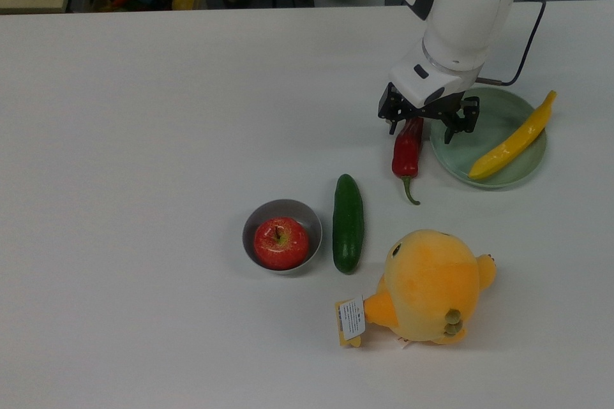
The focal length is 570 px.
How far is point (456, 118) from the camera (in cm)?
89.8
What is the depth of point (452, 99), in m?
0.794
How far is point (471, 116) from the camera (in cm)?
86.0
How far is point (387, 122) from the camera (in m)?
0.899
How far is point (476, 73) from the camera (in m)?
0.746
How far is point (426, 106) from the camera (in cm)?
80.8
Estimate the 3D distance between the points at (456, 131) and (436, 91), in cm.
17.3
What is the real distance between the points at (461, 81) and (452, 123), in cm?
13.1
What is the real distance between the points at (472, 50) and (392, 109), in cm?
21.5
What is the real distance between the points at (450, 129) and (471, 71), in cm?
17.9
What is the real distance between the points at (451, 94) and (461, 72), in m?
0.056
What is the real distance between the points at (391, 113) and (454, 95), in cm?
12.8
